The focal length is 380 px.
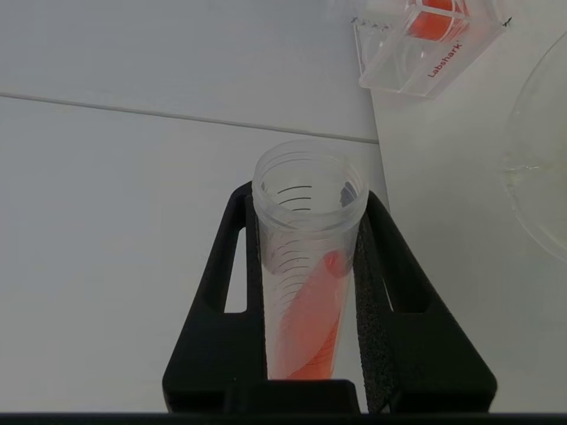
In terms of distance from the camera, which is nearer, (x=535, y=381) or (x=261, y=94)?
(x=535, y=381)

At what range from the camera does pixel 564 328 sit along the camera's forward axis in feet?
0.815

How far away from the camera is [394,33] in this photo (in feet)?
0.921

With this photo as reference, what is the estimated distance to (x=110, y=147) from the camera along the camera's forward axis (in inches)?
13.88

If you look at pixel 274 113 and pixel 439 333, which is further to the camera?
pixel 274 113

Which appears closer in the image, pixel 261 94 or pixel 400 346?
pixel 400 346

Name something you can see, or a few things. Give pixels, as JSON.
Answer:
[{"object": "tube", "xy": [308, 278]}]

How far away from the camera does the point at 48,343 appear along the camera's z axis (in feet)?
0.929

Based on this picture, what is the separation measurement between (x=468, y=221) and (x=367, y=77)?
145mm

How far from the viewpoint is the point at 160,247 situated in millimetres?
335

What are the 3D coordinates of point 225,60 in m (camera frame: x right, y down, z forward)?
(-0.066, -0.174, 0.430)

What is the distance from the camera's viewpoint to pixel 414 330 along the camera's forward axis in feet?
0.242

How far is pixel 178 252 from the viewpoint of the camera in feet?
1.109

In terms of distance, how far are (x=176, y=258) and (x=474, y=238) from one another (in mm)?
251

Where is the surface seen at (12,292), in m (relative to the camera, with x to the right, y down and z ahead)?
(-0.212, 0.062, 0.288)

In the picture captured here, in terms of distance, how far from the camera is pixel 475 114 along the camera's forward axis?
1.000 feet

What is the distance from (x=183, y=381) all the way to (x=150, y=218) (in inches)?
11.65

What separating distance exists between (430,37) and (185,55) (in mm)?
258
